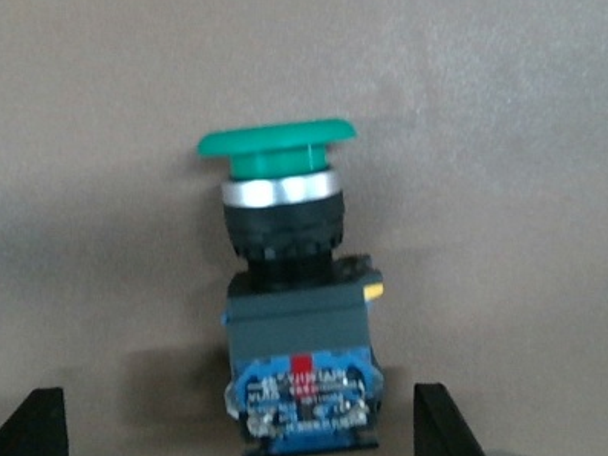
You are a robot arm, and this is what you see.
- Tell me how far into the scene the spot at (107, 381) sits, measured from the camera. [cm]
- Its depth is about 16.7 cm.
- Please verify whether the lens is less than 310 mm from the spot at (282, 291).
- Yep
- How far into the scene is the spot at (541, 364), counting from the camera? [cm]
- Its depth is about 17.0 cm.
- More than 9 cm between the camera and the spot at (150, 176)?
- Yep
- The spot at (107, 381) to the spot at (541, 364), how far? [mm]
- Close to 121 mm.
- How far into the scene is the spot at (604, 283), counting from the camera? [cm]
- Maybe 16.8 cm.
